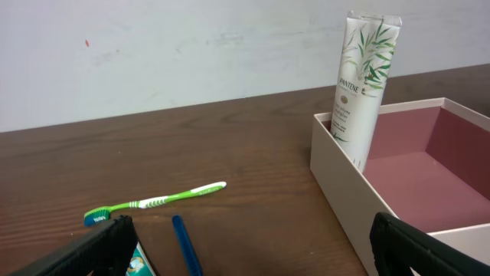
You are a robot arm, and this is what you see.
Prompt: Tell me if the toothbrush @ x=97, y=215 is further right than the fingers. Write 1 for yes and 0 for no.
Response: 0

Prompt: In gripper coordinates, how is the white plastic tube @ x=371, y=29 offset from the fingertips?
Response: Right by 11.6 centimeters; up by 6.2 centimeters; forward by 17.9 centimeters.

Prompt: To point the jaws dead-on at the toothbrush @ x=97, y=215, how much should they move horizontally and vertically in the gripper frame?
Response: Left by 19.0 centimeters; down by 15.3 centimeters.

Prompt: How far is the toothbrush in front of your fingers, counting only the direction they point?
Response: 16.8 centimeters.

